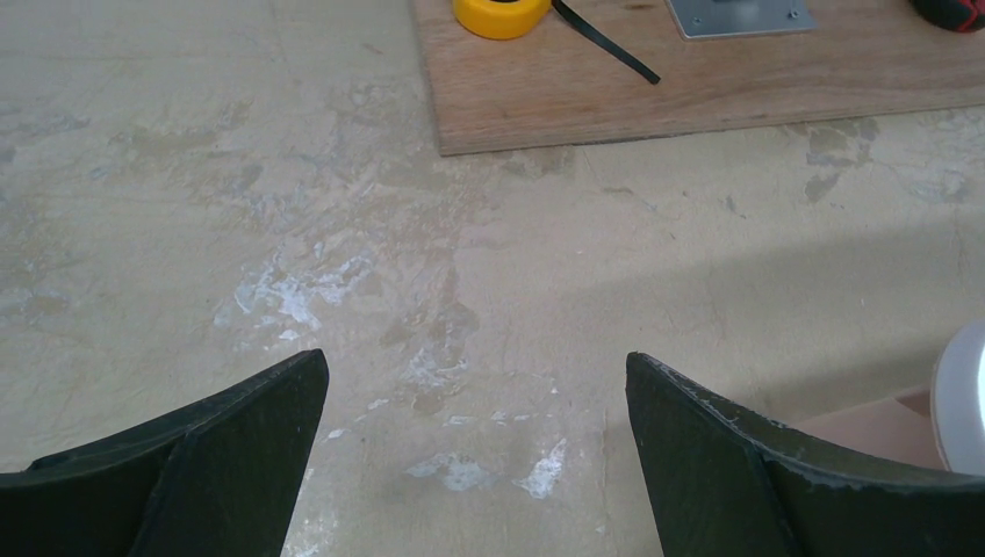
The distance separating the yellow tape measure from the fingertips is 0.230 metres.
